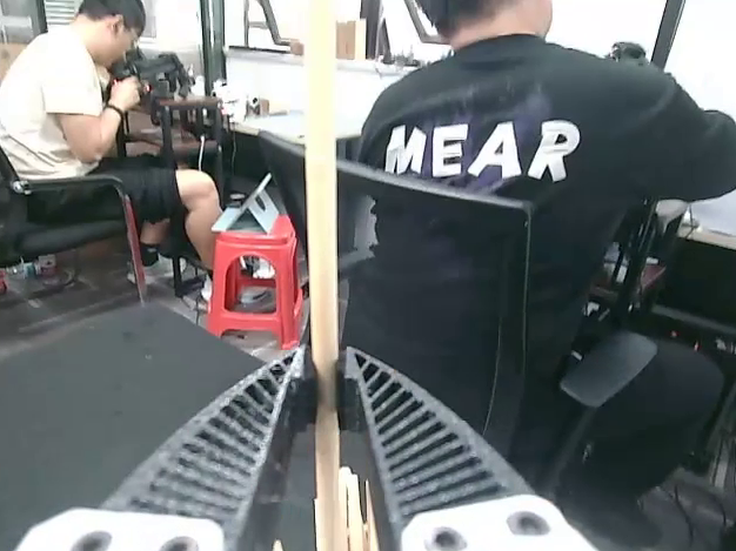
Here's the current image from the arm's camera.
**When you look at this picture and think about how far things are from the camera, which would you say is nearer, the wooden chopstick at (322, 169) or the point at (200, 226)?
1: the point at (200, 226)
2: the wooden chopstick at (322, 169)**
2

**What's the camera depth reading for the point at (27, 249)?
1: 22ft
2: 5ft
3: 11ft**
2

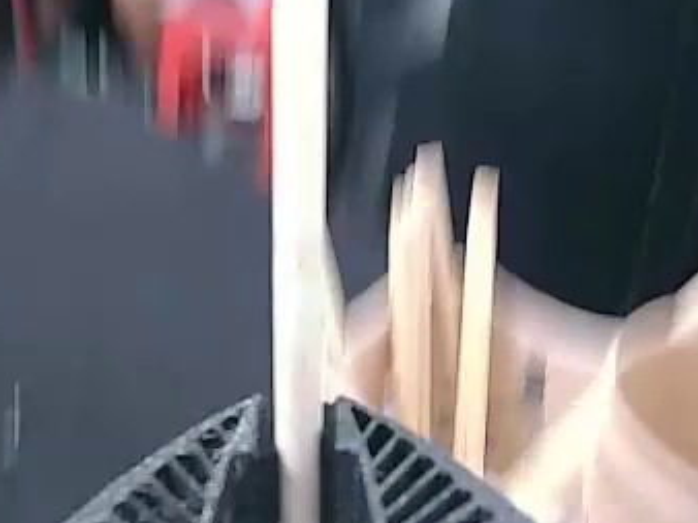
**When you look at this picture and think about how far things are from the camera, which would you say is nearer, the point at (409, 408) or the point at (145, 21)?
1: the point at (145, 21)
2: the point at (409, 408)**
2

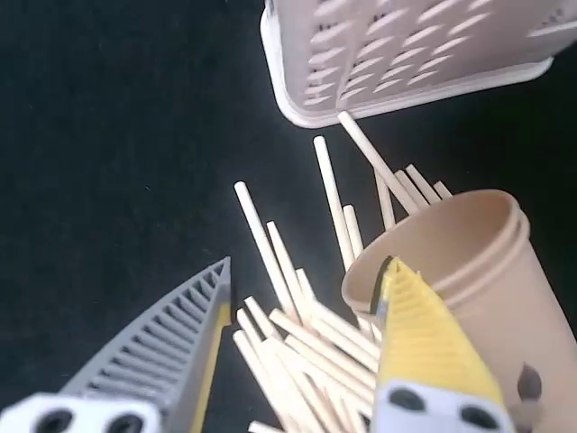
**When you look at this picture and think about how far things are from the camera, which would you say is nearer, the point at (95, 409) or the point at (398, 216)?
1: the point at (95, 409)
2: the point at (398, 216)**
1

